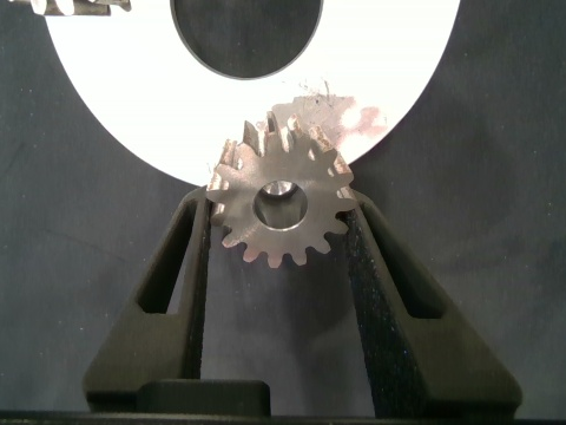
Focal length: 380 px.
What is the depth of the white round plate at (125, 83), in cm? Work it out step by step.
Physical span ~ 12.4 cm
Edges: (78, 92), (421, 92)
Span in the image = 421 - 78 = 343 px
Distance = focal length * physical span / span in the image = 380 * 12.4 / 343 = 13.7 cm
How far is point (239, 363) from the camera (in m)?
0.208
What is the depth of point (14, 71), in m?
0.146
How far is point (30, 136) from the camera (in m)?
0.157
